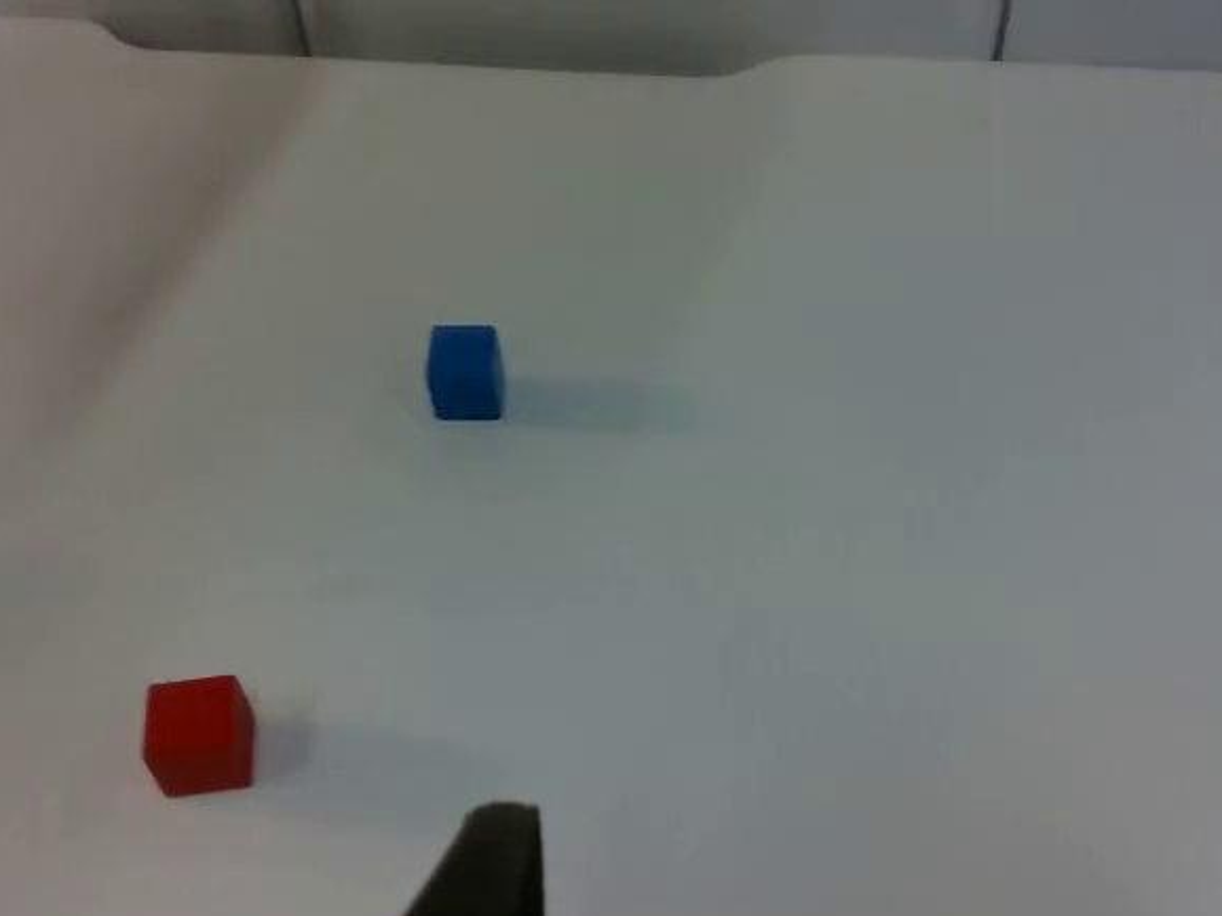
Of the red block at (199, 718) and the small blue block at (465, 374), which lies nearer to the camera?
It looks like the red block is nearer.

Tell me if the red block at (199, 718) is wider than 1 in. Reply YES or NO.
YES

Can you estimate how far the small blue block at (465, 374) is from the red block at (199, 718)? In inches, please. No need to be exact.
Looks like 7 in.

